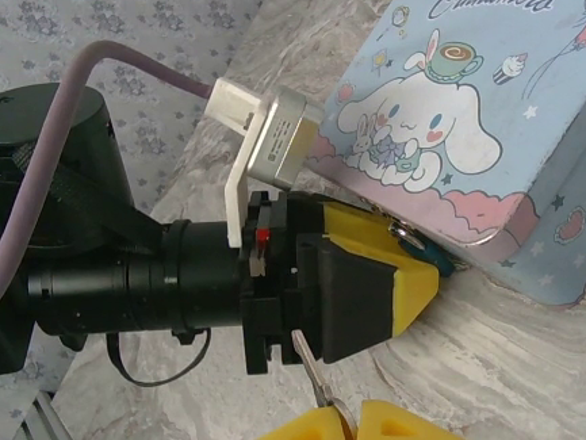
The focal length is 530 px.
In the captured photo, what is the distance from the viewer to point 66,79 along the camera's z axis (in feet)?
0.68

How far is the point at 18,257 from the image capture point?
0.21 metres

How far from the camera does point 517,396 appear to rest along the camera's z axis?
0.23 metres

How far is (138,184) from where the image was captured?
2.588ft

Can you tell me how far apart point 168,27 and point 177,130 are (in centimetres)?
15.1

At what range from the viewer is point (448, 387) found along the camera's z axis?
0.26 meters

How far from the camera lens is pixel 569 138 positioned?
0.18 m

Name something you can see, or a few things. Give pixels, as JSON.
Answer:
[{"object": "thin metal shackle", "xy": [412, 237]}]

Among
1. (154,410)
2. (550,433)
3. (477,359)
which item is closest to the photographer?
(550,433)

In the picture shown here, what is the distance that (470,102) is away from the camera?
0.23m

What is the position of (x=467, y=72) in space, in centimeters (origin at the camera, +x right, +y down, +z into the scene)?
(8.1, -6.8, 23.9)

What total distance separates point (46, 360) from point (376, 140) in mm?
639

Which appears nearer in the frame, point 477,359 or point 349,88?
point 477,359

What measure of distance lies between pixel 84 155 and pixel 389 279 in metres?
0.14

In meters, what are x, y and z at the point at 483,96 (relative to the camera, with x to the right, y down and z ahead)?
(0.082, -0.053, 0.223)

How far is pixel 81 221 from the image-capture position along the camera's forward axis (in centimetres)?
23.4

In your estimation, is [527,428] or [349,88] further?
[349,88]

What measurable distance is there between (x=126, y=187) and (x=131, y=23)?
0.60 m
